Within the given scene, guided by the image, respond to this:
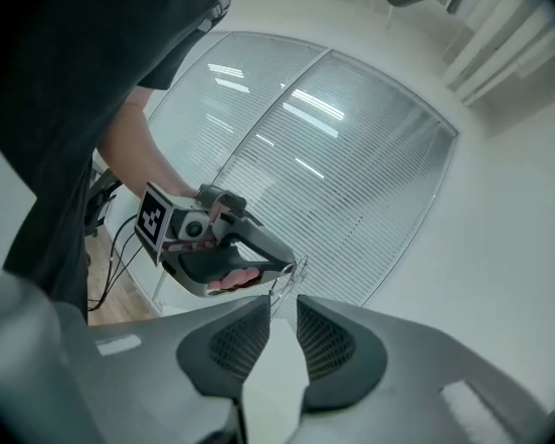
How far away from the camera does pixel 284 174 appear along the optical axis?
775 mm

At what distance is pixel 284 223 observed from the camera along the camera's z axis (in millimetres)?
771

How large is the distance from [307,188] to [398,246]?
54.8cm

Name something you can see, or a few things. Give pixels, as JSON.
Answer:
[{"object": "glasses", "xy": [289, 272]}]

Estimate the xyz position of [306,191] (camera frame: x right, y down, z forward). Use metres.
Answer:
(0.144, -0.153, 0.750)

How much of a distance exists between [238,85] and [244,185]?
2.474 feet

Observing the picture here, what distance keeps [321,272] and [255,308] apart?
27.84 inches

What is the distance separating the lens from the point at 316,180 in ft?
2.427

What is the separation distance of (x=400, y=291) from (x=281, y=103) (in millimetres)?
1234

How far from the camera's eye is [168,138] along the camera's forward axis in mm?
912

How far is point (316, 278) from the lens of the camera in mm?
726

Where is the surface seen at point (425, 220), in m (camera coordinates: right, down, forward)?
(0.745, -0.003, 0.578)

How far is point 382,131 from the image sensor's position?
65.7 cm

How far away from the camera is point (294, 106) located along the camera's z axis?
0.764 metres

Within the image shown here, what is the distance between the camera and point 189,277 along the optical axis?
5.63 inches
